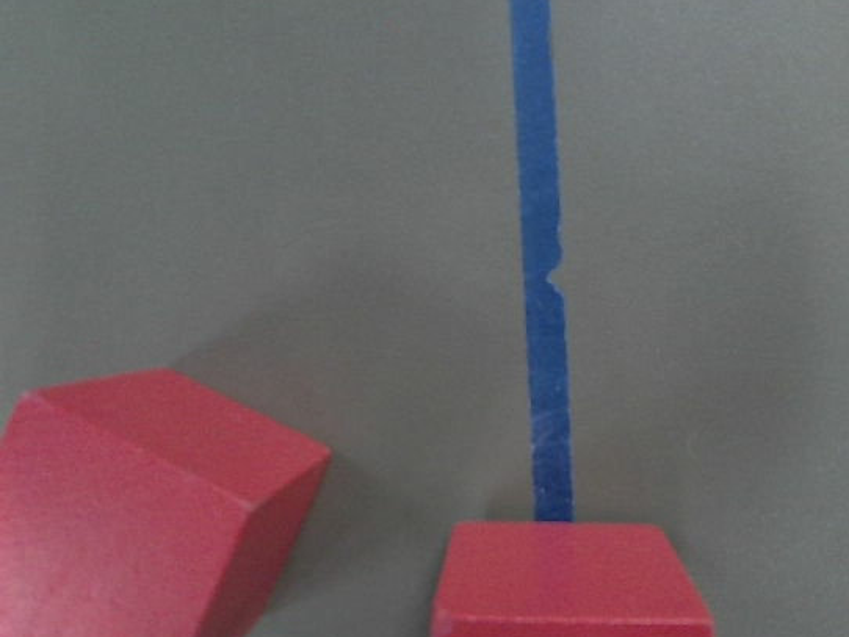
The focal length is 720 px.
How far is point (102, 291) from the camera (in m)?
0.188
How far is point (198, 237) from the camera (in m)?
0.186
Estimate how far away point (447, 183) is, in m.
0.181
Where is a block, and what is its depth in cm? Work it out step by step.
Position in the image: (541, 601)
Edge pixels: (434, 603), (704, 603)
Size in pixels = 704 - 434 = 270 px
Real size ≈ 4.7 cm
Distance = focal length · real size / size in pixels = 720 · 4.7 / 270 = 12.5 cm
